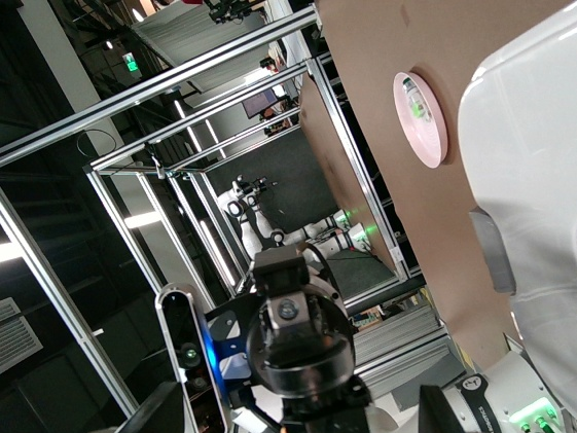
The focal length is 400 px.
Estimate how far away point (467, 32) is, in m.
0.483
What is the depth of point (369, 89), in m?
1.027
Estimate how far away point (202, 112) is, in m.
1.896
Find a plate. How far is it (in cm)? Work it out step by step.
Pixel: (417, 107)
Endpoints: (406, 73), (437, 165)
Size in the image = √((437 - 406)² + (165 - 73)²) = 97 px
Real size ≈ 17.3 cm
Distance from the camera = focal length · real size / size in the image = 400 · 17.3 / 97 = 71.3 cm
